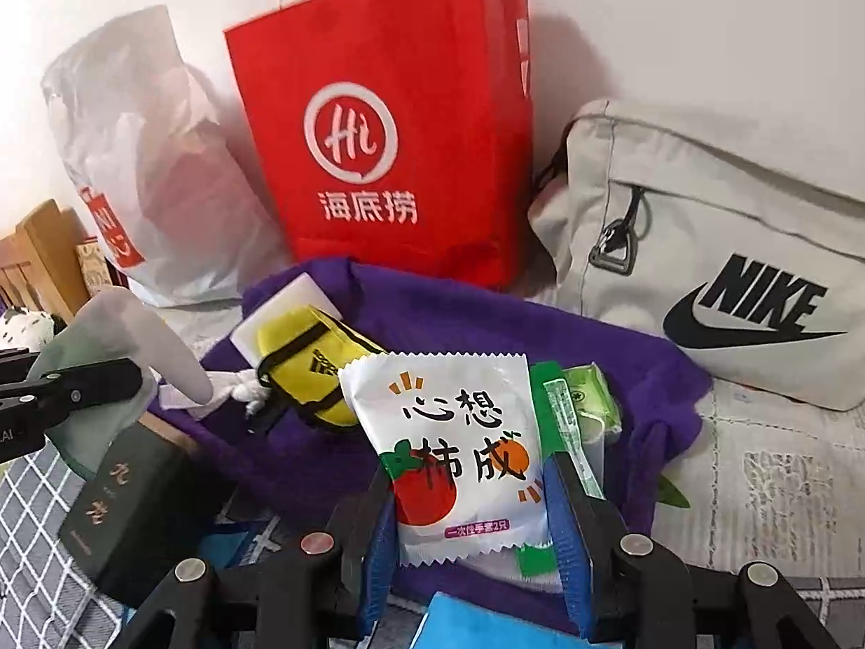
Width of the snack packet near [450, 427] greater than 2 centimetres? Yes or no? Yes
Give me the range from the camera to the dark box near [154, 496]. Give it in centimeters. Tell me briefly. Somewhere near 19.2 centimetres.
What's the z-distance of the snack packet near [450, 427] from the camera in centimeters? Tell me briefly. About 11.4 centimetres from the camera.
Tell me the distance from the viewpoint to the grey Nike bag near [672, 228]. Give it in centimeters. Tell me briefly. Roughly 26.2 centimetres from the viewpoint.
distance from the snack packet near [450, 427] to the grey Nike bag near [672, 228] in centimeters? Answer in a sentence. My estimate is 22.8 centimetres.
